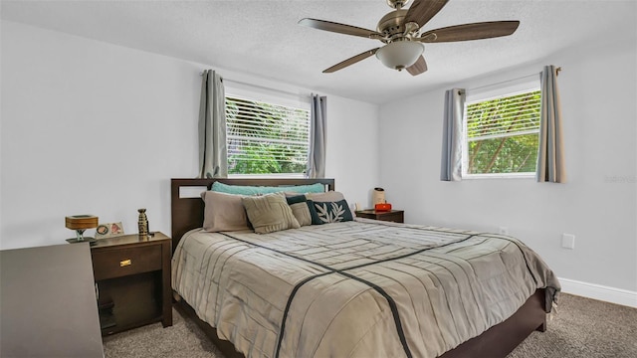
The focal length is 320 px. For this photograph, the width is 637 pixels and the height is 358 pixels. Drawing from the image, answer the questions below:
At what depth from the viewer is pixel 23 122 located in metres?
2.36

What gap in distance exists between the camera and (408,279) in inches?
55.7

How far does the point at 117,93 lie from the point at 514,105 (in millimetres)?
3944

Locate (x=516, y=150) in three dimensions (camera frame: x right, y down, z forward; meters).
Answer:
(2.17, -0.31, 3.53)

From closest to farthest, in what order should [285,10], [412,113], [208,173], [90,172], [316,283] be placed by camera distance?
1. [316,283]
2. [285,10]
3. [90,172]
4. [208,173]
5. [412,113]

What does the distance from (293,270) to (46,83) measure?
2460 mm

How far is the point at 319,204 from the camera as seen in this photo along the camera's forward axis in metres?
3.23

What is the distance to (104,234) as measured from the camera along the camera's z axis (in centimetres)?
242

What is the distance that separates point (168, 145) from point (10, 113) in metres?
1.08

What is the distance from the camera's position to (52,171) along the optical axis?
246 centimetres

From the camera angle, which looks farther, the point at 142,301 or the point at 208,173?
the point at 208,173

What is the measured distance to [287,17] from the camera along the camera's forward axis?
7.57 ft

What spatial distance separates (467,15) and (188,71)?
97.3 inches

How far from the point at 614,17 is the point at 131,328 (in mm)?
4169

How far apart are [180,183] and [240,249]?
130cm

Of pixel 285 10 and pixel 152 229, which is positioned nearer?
pixel 285 10

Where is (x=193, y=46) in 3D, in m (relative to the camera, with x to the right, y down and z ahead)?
(-1.08, -1.15, 2.78)

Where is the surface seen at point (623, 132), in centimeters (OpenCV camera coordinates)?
(268, -41, 282)

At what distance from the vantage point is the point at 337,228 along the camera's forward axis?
287 centimetres

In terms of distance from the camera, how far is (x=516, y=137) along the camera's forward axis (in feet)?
11.6

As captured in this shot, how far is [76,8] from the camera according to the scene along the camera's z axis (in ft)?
7.18

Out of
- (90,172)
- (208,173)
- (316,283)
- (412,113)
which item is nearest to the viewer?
(316,283)

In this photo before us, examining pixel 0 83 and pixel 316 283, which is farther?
pixel 0 83
